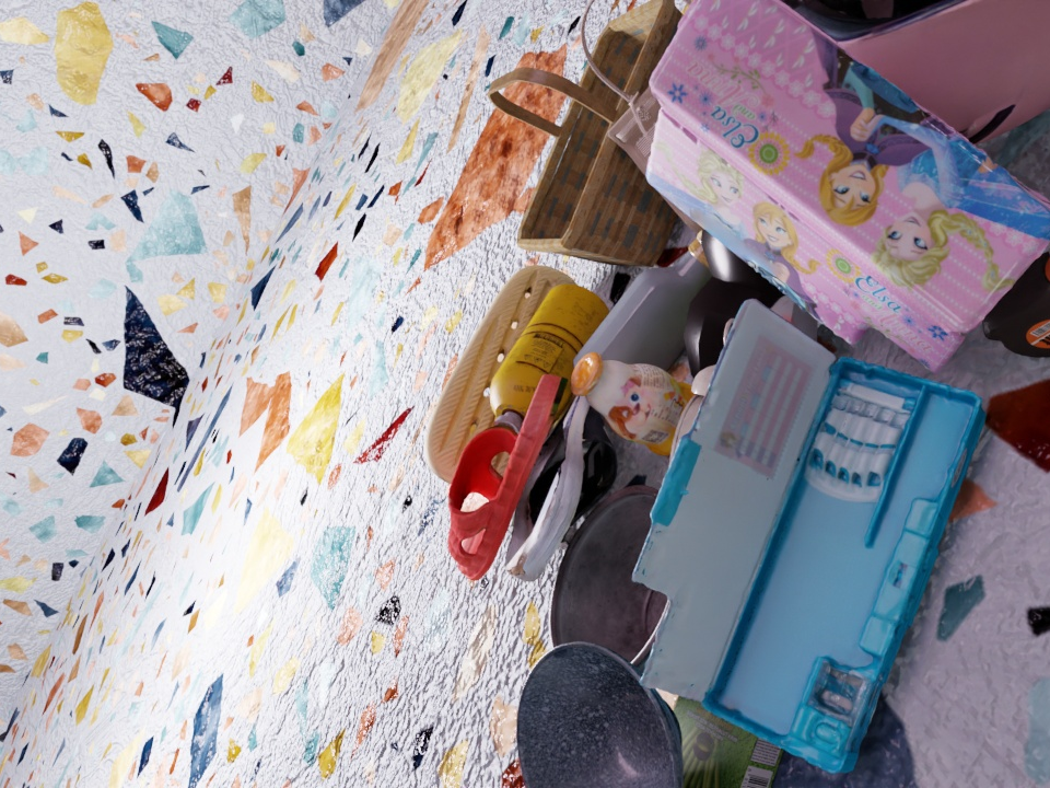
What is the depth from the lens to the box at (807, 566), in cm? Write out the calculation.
Edges: (864, 362), (720, 719)
Physical span across the line of sight ~ 22.4 cm
Span in the image = sqrt((864 - 720)**2 + (719 - 362)**2) = 385 px
Focal length ~ 1000 px
Distance = focal length * physical span / span in the image = 1000 * 22.4 / 385 = 58.2 cm
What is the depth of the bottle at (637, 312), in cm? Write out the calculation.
Edges: (692, 253), (614, 360)
Physical span across the line of sight ~ 11.2 cm
Span in the image = sqrt((692 - 614)**2 + (360 - 253)**2) = 132 px
Distance = focal length * physical span / span in the image = 1000 * 11.2 / 132 = 84.8 cm
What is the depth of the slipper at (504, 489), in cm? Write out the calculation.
Edges: (552, 375), (466, 578)
Physical span across the line of sight ~ 18.3 cm
Span in the image = sqrt((552 - 466)**2 + (578 - 375)**2) = 220 px
Distance = focal length * physical span / span in the image = 1000 * 18.3 / 220 = 83.2 cm
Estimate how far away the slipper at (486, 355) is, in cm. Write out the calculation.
Edges: (547, 266), (430, 468)
Physical span across the line of sight ~ 23.4 cm
Span in the image = sqrt((547 - 430)**2 + (468 - 266)**2) = 233 px
Distance = focal length * physical span / span in the image = 1000 * 23.4 / 233 = 100.4 cm
